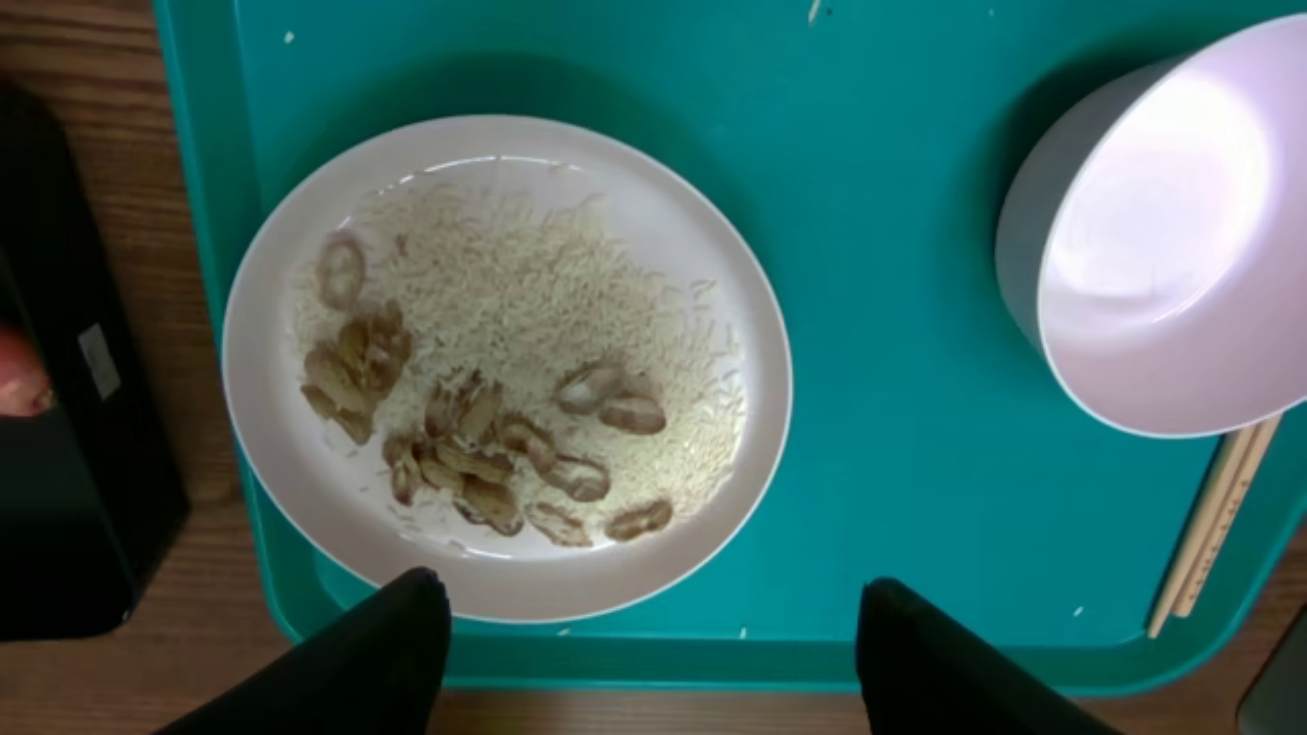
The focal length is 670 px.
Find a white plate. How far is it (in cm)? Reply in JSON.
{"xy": [519, 580], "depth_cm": 26.3}
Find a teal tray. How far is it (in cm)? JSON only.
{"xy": [850, 123], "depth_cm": 21.0}
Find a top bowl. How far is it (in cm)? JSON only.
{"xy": [1150, 254], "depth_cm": 22.9}
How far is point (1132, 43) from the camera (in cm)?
20.5
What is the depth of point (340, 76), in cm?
19.7
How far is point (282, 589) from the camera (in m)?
0.256
